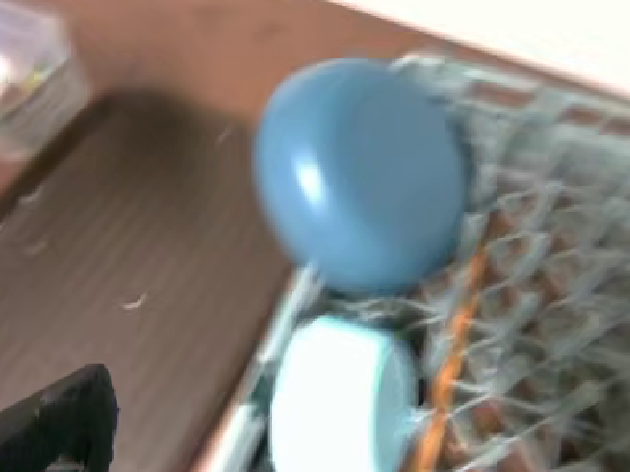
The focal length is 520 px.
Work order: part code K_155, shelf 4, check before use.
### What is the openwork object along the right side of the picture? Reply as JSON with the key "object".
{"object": "grey mesh basket"}

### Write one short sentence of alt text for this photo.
A blurry close-up shows rounded items at a mesh basket beside a dark brown surface.

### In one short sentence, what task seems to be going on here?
A gripper seems to be picking up or putting down items around a mesh basket.

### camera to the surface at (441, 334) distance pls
Estimated at 42.9 cm.

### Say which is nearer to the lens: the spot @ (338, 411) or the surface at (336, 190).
The spot @ (338, 411) is in front.

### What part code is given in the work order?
K_155

